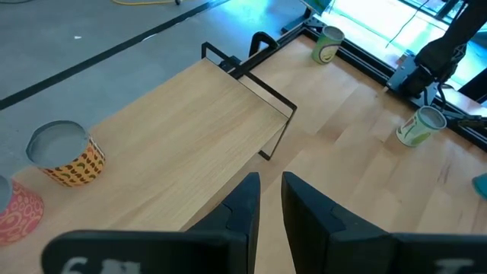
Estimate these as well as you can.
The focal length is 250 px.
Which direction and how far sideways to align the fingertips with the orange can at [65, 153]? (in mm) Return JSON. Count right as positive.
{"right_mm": -212}
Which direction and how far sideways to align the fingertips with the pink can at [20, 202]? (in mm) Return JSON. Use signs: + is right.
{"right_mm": -241}
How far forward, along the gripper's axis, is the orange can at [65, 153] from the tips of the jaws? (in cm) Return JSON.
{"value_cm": 15.2}
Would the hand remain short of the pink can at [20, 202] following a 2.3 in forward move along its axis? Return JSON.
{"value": true}
